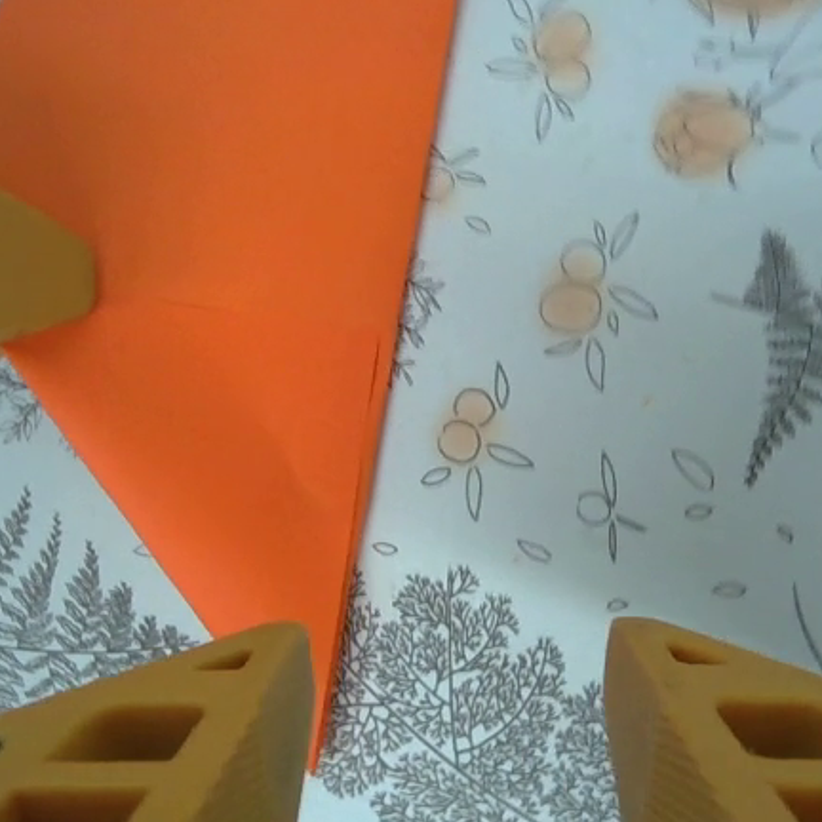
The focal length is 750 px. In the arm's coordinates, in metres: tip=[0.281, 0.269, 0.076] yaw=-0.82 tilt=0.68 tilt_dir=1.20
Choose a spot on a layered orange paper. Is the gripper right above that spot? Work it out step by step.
Layered orange paper: pixel (214, 101)
Going straight down, the gripper lands at: (561, 595)
Offset right in the image ≈ -0.075 m
Offset up in the image ≈ 0.112 m
Image right, in the arm's axes = (cos(yaw), sin(yaw)) = (cos(-0.82), sin(-0.82)) = (0.682, -0.731)
Image up, in the arm's axes = (-sin(yaw), cos(yaw)) = (0.731, 0.682)
Move = offset right · image right + offset up · image up = -0.075 · (0.682, -0.731) + 0.112 · (0.731, 0.682) = (0.031, 0.131) m
Target = tip + move = (0.281, 0.269) + (0.031, 0.131) = (0.312, 0.400) m
Length of the move = √(0.031² + 0.131²) = 0.135 m
Lined up (within 0.02 m)? 0.135 ≥ 0.02, so no
